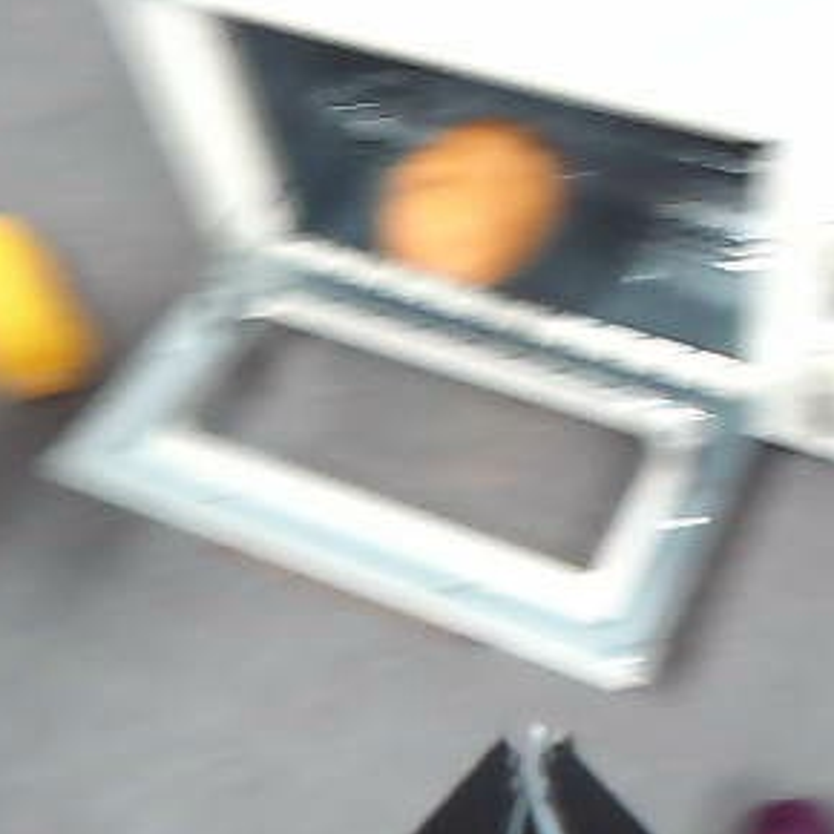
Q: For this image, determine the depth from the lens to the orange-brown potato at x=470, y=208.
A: I'd say 56.4 cm.
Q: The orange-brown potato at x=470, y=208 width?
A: 7.8 cm or so.
